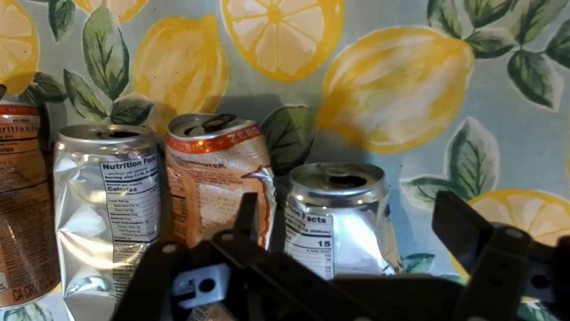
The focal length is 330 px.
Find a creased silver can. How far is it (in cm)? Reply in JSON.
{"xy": [105, 163], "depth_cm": 19.6}
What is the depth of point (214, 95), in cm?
22.3
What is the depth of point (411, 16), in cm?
18.3
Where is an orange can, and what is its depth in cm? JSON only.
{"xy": [28, 248], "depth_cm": 24.9}
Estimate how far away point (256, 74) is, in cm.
21.3
